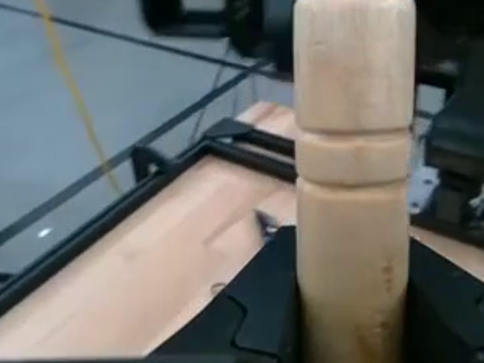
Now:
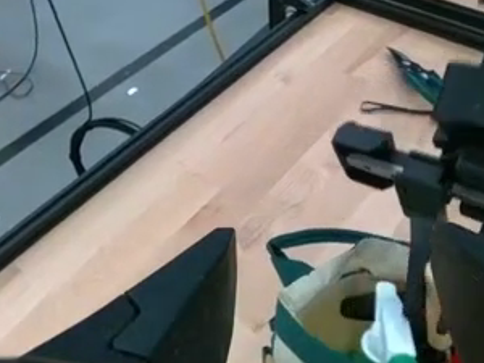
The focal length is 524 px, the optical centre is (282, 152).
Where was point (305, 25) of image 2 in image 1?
[168, 184]
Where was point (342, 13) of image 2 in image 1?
[212, 168]
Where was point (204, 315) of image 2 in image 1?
on the gripper
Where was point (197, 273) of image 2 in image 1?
on the gripper
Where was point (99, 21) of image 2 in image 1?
[17, 157]
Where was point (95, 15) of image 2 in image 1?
[15, 150]
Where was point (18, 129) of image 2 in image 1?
out of view
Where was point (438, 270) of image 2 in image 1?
on the gripper
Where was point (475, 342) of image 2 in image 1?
on the gripper
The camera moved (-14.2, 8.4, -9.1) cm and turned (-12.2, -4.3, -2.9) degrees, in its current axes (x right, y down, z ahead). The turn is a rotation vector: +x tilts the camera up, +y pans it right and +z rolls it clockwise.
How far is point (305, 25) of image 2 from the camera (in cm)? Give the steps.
In image 1: (168, 184)
Lens distortion: small
With the camera's turn undone = (168, 184) rotated by (12.2, 4.3, 2.9) degrees = (209, 67)
Disparity in x = 209 - 305 = -96 px
Pixels from centre = 209 - 282 = -73 px
Depth = (focal length × move right - pixels from centre × move ahead) / disparity = (524 × (-14.2) - (-73) × (-9.1)) / (-96) = (-7440.8 - 664.3) / (-96) = -8105.1 / (-96) = 84.4 cm
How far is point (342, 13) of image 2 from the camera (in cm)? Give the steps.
In image 1: (212, 168)
Lens distortion: small
With the camera's turn undone = (212, 168) rotated by (12.2, 4.3, 2.9) degrees = (253, 53)
Disparity in x = 253 - 342 = -89 px
Pixels from centre = 253 - 282 = -29 px
Depth = (focal length × move right - pixels from centre × move ahead) / disparity = (524 × (-14.2) - (-29) × (-9.1)) / (-89) = (-7440.8 - 263.9) / (-89) = -7704.7 / (-89) = 86.6 cm
